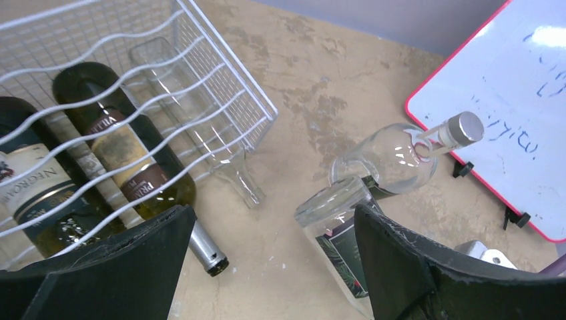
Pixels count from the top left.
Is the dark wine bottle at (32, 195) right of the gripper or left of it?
Left.
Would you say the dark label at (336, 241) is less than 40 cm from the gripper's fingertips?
Yes.
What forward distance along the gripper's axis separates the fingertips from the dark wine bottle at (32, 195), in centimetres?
Approximately 8.1 cm.
